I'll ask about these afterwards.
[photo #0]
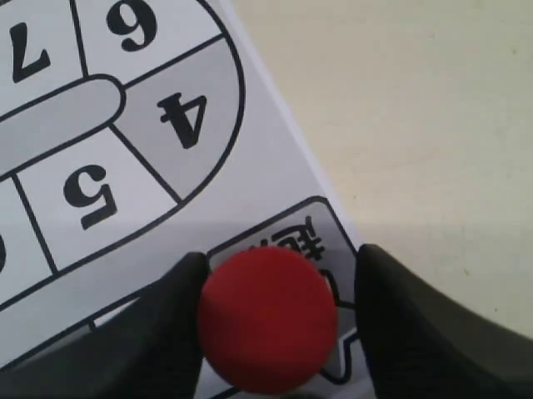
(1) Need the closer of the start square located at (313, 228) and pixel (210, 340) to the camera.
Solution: Pixel (210, 340).
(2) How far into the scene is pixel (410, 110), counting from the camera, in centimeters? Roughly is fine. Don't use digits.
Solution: Sixteen centimetres.
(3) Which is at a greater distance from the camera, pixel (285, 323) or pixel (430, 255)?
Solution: Pixel (430, 255).
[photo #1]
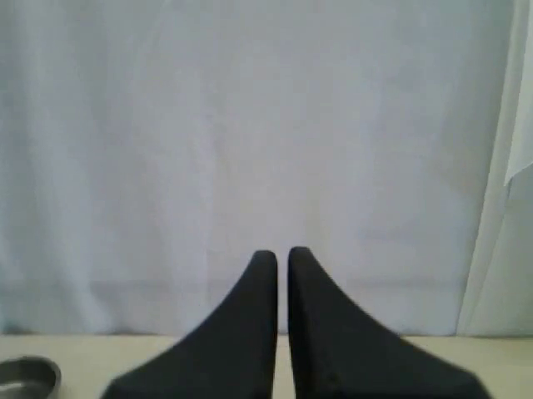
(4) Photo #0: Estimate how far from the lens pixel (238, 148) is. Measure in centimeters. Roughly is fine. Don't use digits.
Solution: Sixteen centimetres.
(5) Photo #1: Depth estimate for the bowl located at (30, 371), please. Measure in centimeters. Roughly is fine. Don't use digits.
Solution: Sixty-seven centimetres.
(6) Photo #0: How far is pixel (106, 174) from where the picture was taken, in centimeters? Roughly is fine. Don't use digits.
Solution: Sixteen centimetres.
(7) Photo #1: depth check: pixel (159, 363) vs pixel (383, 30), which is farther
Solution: Pixel (383, 30).
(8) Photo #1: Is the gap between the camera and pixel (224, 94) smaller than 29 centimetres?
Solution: Nope.
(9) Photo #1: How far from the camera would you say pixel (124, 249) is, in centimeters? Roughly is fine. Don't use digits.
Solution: Seventy-six centimetres.
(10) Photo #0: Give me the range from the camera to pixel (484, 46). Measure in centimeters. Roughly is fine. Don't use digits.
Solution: Sixteen centimetres.
